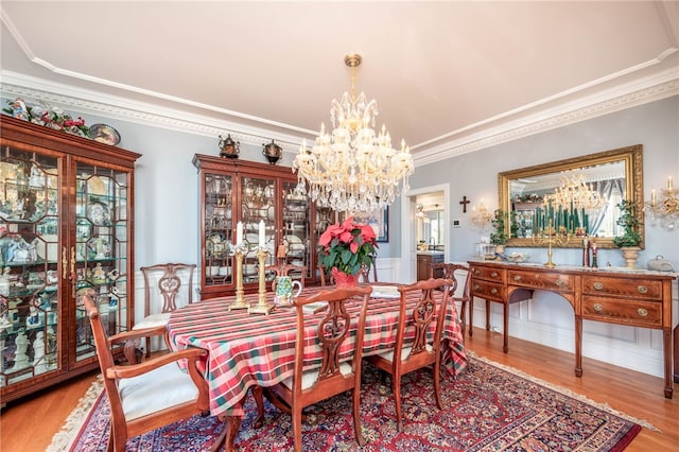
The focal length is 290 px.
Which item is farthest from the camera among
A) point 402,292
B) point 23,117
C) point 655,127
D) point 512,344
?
point 512,344

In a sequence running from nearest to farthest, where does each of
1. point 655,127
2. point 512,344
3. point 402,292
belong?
point 402,292, point 655,127, point 512,344

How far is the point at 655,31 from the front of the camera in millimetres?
1965

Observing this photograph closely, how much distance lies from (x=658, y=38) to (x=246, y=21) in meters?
2.85

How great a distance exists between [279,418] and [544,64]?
10.8ft

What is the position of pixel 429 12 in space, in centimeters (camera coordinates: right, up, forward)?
(56, 133, 181)

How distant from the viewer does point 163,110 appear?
3115 mm

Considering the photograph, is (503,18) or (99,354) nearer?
(99,354)

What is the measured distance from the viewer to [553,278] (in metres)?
2.73

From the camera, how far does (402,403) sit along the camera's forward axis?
209 cm

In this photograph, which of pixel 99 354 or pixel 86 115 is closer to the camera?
pixel 99 354

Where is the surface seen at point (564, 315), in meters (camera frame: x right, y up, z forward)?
(2.42, -0.96, 3.11)

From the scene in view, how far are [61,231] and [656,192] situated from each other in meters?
4.96

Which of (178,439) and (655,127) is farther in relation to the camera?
(655,127)

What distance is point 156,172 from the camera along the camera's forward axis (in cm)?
314

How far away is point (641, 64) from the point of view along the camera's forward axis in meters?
2.32

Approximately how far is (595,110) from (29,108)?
4936mm

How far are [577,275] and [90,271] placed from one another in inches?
169

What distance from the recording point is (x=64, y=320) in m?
2.29

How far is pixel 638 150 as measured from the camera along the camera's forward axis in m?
2.61

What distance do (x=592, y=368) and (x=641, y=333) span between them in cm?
52

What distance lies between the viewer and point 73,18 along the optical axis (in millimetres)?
1879

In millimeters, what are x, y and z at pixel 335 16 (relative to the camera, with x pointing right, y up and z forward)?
(-24, 1333, 1844)
